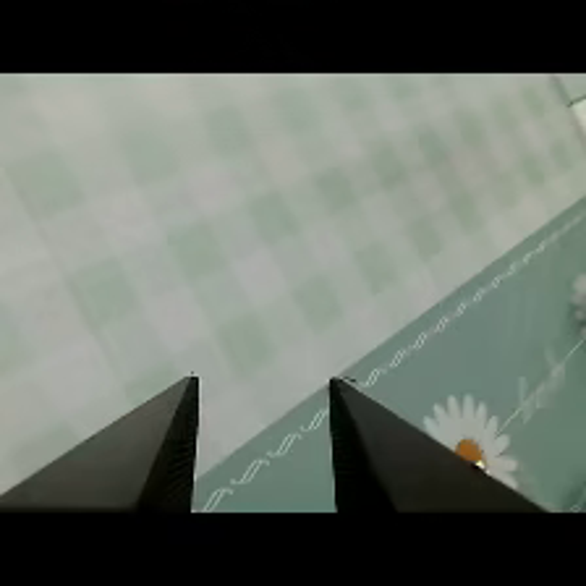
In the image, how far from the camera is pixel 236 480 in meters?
0.43

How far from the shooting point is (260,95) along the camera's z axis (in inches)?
20.59

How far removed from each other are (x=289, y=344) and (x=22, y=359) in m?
0.19

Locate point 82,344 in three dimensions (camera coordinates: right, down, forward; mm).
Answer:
(-119, 25, 393)

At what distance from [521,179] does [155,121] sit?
437 mm

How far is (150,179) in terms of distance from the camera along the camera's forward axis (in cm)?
44.6

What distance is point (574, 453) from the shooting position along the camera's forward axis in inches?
24.24

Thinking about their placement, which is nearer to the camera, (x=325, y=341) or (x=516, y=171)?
(x=325, y=341)

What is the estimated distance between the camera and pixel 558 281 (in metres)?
0.69

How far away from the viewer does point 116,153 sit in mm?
437

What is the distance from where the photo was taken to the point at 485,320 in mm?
605

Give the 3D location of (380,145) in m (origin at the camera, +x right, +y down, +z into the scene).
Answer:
(0.101, -0.149, 0.590)

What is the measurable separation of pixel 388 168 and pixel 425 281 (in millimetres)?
111

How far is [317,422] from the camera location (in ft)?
1.55

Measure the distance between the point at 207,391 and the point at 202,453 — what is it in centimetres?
4.2

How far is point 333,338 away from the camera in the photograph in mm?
502

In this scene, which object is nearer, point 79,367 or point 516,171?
point 79,367

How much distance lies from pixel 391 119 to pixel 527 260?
213mm

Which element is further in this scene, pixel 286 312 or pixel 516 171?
pixel 516 171

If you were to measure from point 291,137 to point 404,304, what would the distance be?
0.573 feet

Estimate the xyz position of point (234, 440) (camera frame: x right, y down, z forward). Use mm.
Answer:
(-27, 95, 434)
